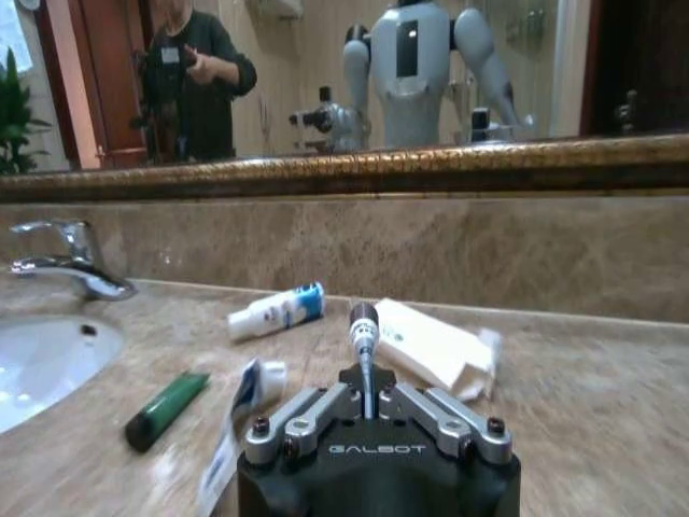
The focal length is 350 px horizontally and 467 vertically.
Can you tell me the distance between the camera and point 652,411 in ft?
1.052

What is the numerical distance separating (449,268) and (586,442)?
248mm

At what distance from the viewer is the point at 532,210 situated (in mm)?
464

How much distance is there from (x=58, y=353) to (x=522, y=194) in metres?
0.732

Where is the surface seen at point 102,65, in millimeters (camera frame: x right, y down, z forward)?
(-1563, -955, 2206)

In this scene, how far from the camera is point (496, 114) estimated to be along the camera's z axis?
47.61 inches

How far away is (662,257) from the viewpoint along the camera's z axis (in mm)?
421

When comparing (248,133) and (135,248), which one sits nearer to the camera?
(135,248)

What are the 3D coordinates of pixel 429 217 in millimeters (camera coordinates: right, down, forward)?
(118, -53, 513)

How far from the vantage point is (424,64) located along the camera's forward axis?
3.888ft

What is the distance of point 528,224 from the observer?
0.468 m

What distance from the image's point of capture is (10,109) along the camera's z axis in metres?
1.088

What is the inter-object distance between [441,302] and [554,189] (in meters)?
0.188

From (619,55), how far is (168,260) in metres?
1.516

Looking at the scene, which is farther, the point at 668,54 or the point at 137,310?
the point at 668,54

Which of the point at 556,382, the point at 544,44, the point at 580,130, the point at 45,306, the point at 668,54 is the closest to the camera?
the point at 556,382

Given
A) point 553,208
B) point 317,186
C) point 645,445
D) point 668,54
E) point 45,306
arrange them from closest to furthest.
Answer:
point 645,445
point 553,208
point 317,186
point 45,306
point 668,54

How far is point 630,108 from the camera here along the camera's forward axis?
120.0cm

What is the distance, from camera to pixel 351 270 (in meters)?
0.571

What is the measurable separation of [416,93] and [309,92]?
5.966ft

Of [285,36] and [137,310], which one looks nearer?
[137,310]

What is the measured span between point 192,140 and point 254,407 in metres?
1.492

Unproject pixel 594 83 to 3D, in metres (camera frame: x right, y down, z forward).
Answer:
(0.895, -0.497, 1.266)
